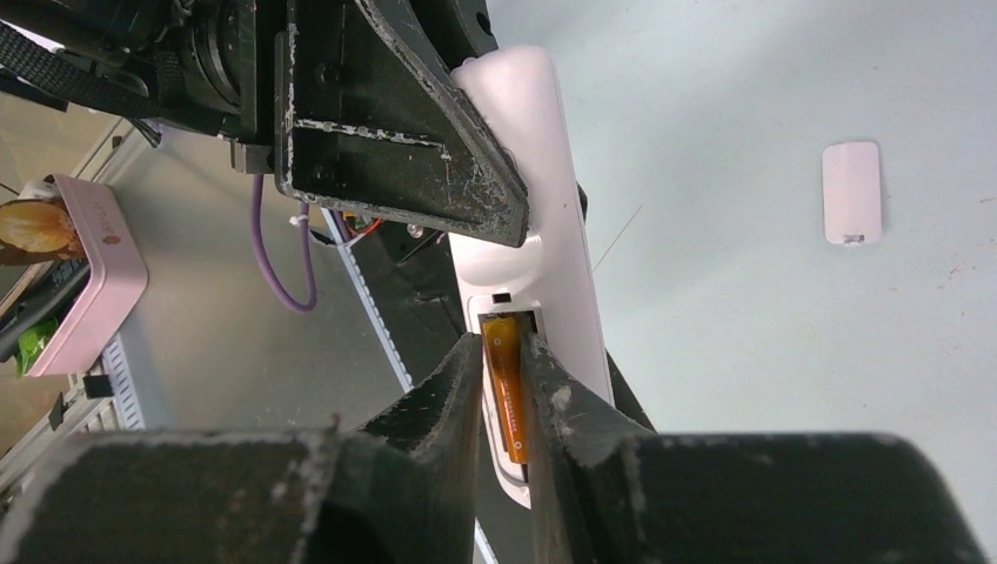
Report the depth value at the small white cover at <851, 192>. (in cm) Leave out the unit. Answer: 29.0
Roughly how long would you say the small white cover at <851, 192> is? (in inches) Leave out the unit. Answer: 2.4
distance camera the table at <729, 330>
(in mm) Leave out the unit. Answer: 316
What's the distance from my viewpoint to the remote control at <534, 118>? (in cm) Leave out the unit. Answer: 13.6
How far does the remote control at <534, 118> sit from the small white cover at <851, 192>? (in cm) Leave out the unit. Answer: 24.7
